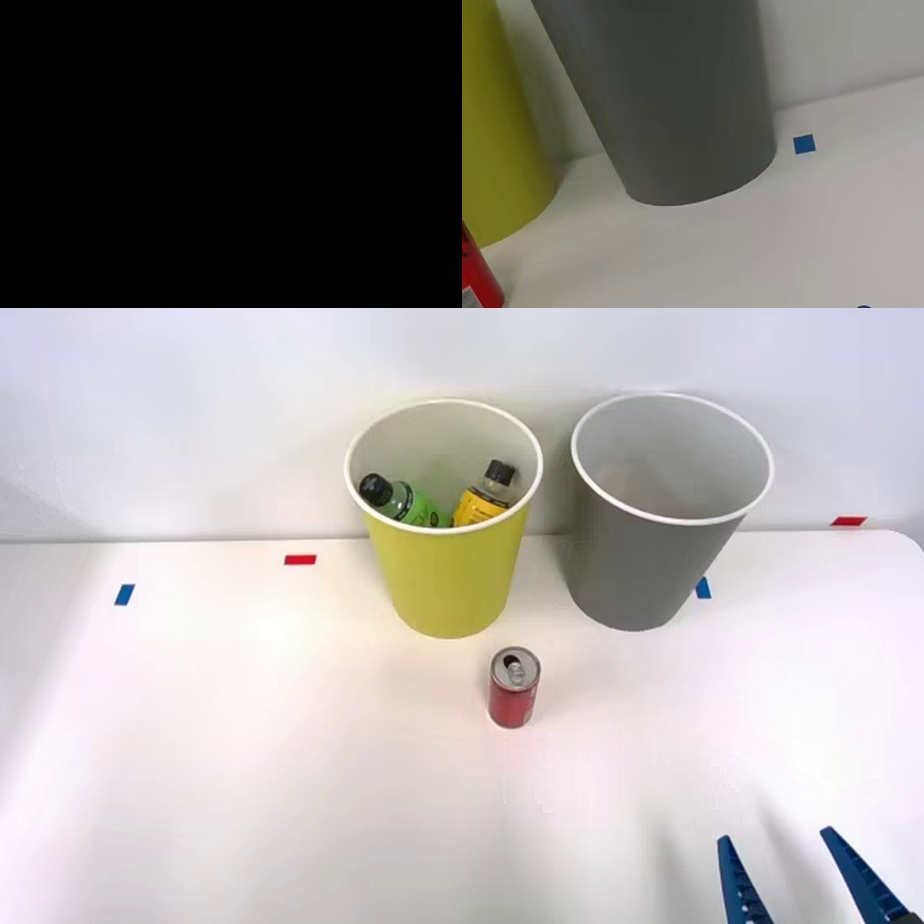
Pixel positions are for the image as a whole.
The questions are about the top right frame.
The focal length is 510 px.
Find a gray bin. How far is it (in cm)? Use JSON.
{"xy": [661, 56], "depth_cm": 38.6}
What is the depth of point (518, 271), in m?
0.44
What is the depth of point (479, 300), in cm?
36.4
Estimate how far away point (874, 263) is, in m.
0.32
